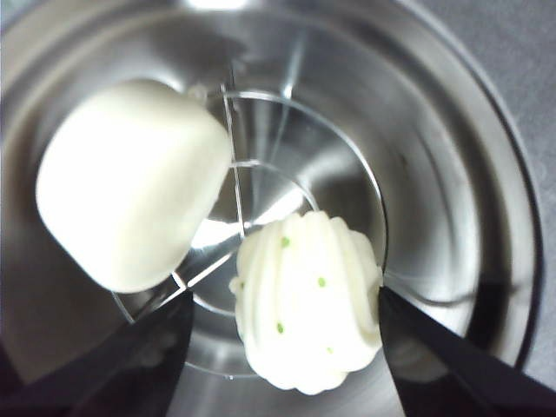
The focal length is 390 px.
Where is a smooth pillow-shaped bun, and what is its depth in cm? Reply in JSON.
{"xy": [130, 182], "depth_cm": 10.5}
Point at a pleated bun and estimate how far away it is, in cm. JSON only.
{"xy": [309, 304], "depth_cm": 11.9}
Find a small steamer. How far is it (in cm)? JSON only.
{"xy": [452, 174], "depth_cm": 16.7}
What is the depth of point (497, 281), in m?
0.15
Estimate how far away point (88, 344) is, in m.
0.16
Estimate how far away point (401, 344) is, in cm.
10.2
